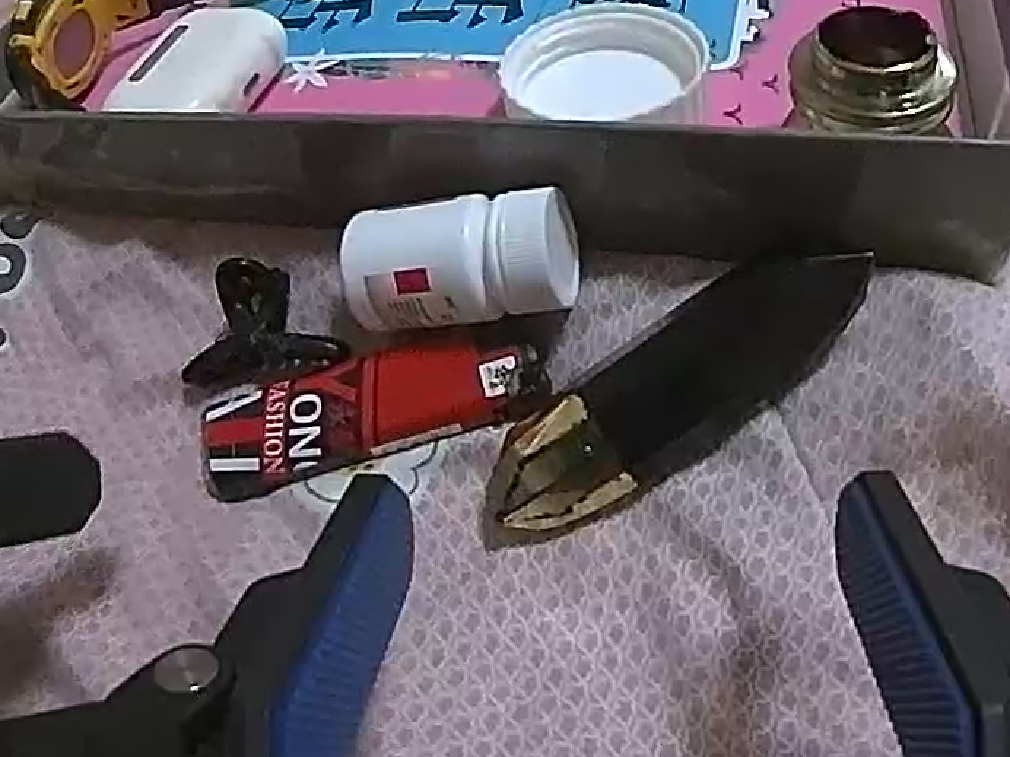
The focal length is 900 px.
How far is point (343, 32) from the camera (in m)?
0.26
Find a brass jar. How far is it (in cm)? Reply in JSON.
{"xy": [872, 76], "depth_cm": 17.3}
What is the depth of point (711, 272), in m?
0.20
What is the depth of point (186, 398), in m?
0.19
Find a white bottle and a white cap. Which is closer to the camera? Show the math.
White bottle: at (454, 257), depth ≈ 17.7 cm
White cap: at (600, 63), depth ≈ 22.1 cm
Comparison: 17.7 < 22.1
Answer: white bottle
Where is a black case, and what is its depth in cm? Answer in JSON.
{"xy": [683, 382], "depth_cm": 16.6}
